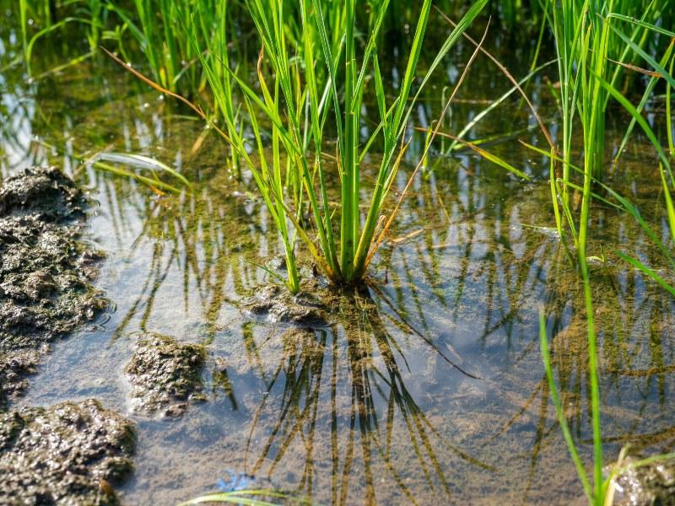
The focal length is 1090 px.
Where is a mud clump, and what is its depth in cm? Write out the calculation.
Position in the image: (288, 306)
Edges: (244, 301), (327, 313)
Span in pixels = sqrt((327 - 244)**2 + (313 - 301)**2) = 84 px
Real span ~ 7.5 cm
Distance = focal length * real span / span in pixels = 1090 * 7.5 / 84 = 97.3 cm
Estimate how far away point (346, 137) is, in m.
0.917
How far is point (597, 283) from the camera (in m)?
0.987
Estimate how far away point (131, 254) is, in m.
1.073
